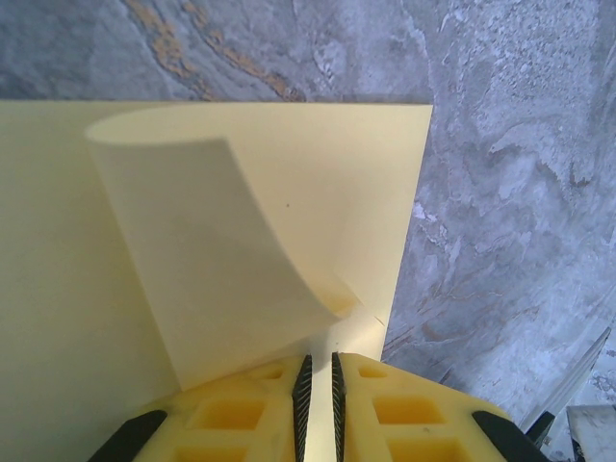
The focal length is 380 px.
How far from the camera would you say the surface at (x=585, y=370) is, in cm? The depth is 53.5 centimetres.
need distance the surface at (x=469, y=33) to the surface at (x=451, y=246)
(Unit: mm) Roughly 61 millimetres.
